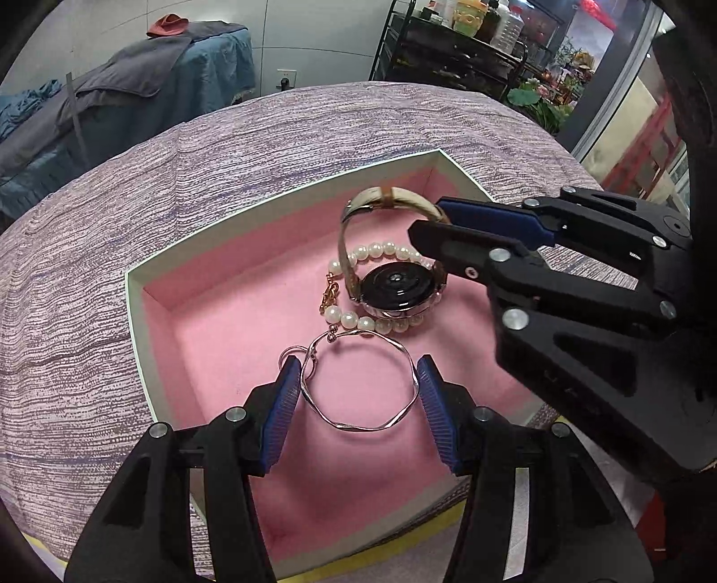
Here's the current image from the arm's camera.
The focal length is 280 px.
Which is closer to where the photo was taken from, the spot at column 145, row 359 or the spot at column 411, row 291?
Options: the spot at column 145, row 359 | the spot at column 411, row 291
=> the spot at column 145, row 359
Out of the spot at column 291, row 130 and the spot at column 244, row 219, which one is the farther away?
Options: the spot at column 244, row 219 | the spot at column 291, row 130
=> the spot at column 291, row 130
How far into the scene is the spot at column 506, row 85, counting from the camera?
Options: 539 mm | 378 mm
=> 539 mm
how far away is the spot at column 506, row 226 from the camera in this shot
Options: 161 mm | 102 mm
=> 102 mm
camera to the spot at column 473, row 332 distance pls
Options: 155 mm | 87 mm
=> 155 mm
